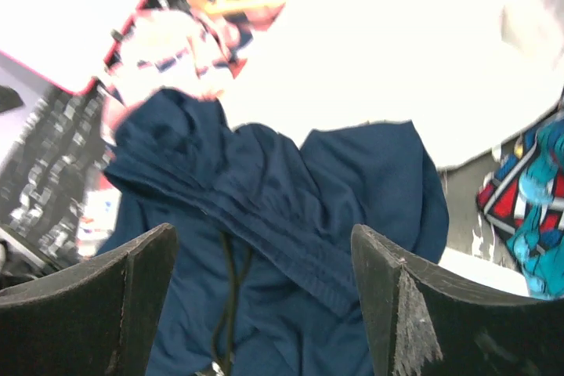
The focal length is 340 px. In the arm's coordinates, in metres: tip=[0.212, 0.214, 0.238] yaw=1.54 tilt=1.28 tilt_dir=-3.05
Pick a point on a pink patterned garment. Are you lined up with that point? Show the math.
Pink patterned garment: at (181, 48)
Spot straight below the gripper: (331, 271)
Error right in the picture ~ -0.192 m
Error up in the picture ~ 0.311 m
Picture right, in the arm's axes = (cos(yaw), sin(yaw)) = (cos(1.54), sin(1.54)) = (0.031, 1.000)
Picture up, in the arm's axes = (-sin(yaw), cos(yaw)) = (-1.000, 0.031)
Move = error right * picture right + error up * picture up = -0.192 * (0.031, 1.000) + 0.311 * (-1.000, 0.031) = (-0.317, -0.182) m
Target = tip + move = (0.212, 0.214) + (-0.317, -0.182) = (-0.105, 0.032) m
Distance to move = sqrt((-0.317)**2 + (-0.182)**2) = 0.366 m
Lined up (within 0.02 m)? 0.366 >= 0.02, so no
